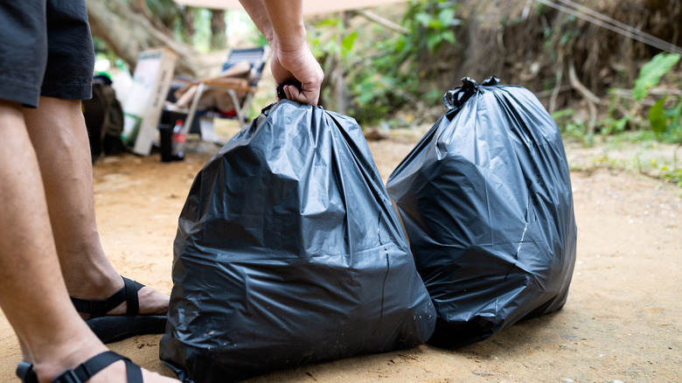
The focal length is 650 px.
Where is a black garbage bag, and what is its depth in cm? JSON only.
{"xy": [490, 211], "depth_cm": 128.3}
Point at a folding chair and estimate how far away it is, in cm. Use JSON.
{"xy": [227, 83], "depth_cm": 341.0}
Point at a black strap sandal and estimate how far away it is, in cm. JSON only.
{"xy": [120, 321], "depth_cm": 126.3}
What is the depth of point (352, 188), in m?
1.20
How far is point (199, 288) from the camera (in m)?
1.13
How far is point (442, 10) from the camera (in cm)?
458.6
